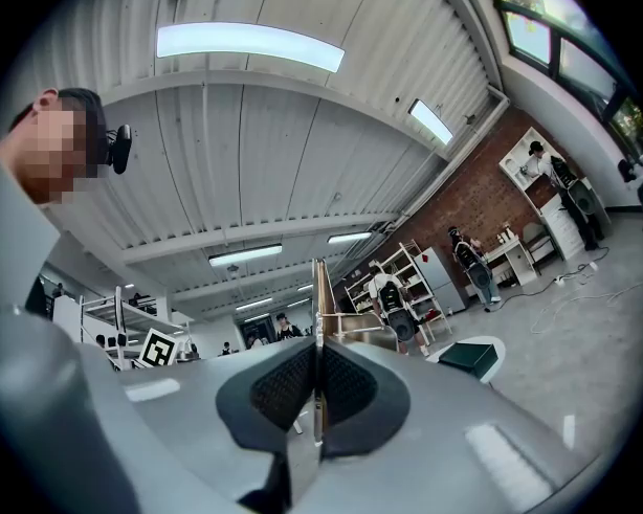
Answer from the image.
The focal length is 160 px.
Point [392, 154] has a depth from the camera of 213 centimeters.
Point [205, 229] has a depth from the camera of 194 centimeters.
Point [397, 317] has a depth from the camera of 196 centimeters.
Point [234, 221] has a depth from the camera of 207 centimeters.
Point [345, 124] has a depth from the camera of 147 centimeters.
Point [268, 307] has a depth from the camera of 519 centimeters.
